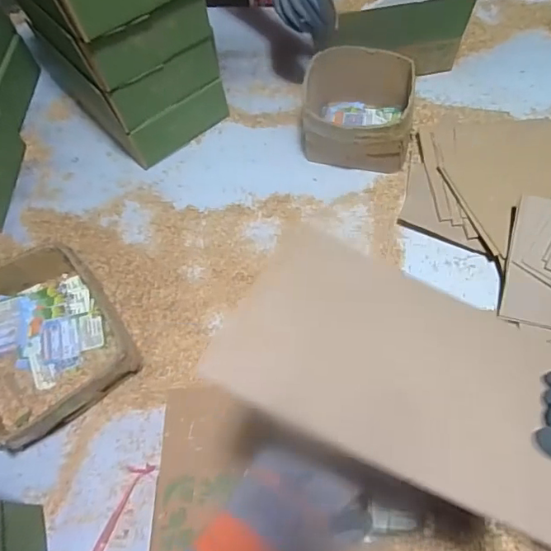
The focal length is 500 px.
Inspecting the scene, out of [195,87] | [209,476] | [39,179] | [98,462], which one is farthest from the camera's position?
[39,179]

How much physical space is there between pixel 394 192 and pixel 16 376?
24.21 inches

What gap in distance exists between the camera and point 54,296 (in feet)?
2.53

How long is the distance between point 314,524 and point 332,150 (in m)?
0.63

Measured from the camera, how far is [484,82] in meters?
0.94

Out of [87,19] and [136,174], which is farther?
[136,174]

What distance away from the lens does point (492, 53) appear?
972mm

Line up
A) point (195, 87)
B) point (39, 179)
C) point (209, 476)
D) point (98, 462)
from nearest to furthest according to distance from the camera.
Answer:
point (209, 476) → point (98, 462) → point (195, 87) → point (39, 179)

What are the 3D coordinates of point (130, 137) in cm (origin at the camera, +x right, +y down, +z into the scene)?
(-23.1, -22.8, 84.7)

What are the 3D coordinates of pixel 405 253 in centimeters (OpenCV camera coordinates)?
(20.9, -3.6, 78.2)

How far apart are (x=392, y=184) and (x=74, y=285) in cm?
52.1

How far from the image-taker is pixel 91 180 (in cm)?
92.5

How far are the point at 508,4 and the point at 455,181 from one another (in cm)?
56.3

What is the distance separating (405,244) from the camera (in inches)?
30.95

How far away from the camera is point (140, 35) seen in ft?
2.36

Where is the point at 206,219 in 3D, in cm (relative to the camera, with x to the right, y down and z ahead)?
(-11.0, -9.5, 85.4)

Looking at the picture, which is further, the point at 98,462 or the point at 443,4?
the point at 443,4

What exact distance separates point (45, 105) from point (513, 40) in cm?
94.8

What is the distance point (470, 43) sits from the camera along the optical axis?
3.247 feet

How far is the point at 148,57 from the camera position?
762 mm

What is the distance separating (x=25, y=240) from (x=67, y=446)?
1.119 feet

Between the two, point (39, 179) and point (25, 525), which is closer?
point (25, 525)

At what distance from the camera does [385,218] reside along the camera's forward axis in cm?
80.9
